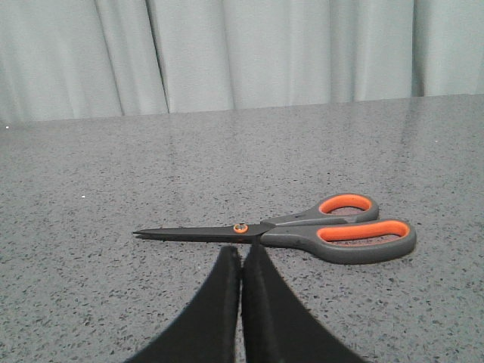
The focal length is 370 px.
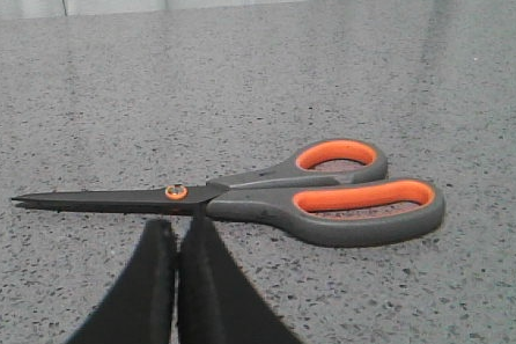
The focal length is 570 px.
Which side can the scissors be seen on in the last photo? right
